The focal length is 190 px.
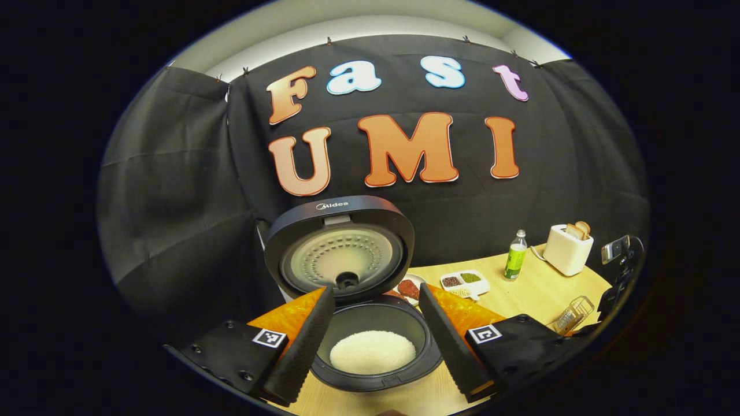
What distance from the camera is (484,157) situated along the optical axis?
1.903ft

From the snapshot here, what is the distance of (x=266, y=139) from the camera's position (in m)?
0.716

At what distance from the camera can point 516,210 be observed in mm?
597

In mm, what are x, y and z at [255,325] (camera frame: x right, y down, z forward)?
(-65, 73, 70)

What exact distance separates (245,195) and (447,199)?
950mm

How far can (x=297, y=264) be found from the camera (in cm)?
25.9

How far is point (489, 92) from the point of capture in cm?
48.8

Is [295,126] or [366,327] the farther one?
[295,126]

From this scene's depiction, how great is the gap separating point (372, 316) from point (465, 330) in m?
0.326

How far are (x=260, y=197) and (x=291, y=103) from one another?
1.789 feet

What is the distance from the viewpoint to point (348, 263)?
11.52 inches

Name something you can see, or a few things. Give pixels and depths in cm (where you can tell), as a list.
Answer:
- open rice cooker (376,384)
- lid (340,248): 26.4 cm
- bench (537,289)
- wire chopstick holder (572,315)

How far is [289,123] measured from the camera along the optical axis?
0.670 m

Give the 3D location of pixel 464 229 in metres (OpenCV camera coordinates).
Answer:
(0.374, 0.081, 0.666)

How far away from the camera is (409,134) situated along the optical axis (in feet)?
1.958

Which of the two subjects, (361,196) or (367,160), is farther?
(367,160)

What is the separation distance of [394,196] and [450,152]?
0.917 feet
